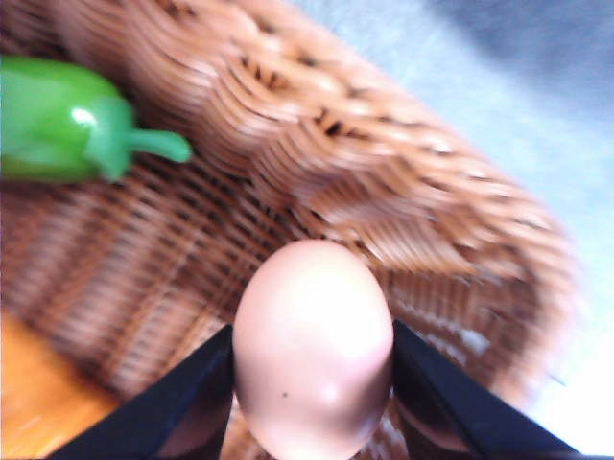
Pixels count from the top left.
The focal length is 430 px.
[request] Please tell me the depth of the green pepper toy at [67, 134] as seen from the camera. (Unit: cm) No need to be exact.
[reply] About 10 centimeters.
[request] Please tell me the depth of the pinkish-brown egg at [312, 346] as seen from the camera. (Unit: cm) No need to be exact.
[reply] About 9 centimeters.
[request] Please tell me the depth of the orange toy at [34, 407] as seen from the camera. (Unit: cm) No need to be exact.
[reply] About 12 centimeters.
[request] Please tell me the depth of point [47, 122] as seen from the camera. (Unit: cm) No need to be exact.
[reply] About 10 centimeters.
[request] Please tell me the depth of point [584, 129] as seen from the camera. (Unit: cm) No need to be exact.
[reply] About 17 centimeters.
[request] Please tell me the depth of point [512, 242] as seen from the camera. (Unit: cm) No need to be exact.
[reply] About 11 centimeters.
